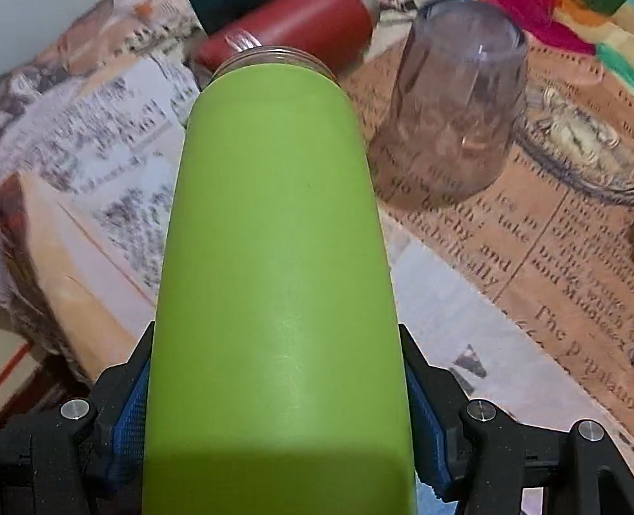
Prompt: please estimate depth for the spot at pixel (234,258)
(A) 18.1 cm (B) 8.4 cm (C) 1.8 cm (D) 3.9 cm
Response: B

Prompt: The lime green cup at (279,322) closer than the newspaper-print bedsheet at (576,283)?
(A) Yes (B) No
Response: A

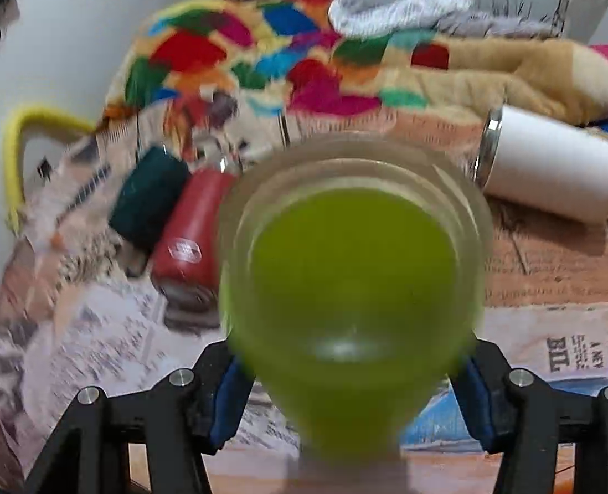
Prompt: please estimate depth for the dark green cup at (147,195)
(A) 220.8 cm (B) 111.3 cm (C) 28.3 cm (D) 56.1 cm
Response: C

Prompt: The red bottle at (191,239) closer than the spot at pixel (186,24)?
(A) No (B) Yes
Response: B

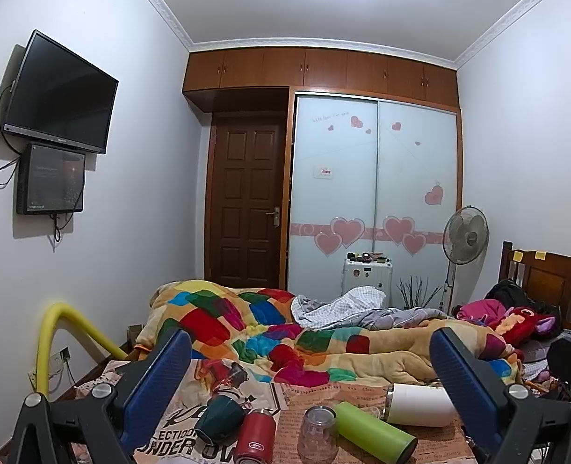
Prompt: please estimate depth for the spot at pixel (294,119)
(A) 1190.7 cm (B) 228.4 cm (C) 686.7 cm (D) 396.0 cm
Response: B

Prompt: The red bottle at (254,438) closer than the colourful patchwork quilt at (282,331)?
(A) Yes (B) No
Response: A

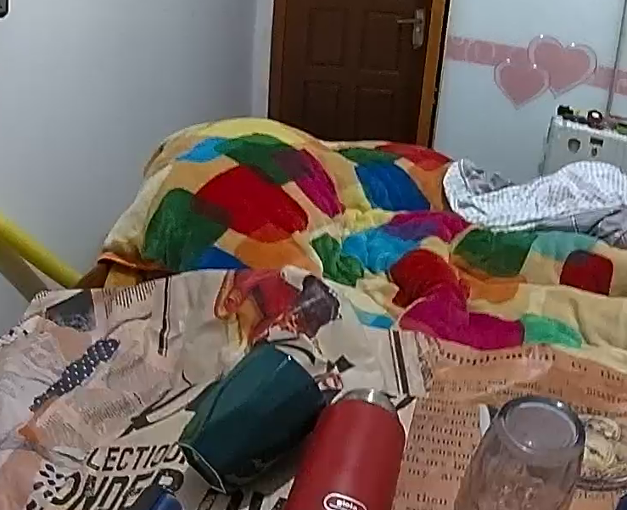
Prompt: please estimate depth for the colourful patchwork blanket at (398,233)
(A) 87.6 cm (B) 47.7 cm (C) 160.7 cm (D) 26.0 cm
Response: A

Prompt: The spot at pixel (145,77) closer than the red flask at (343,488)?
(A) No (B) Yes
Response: A

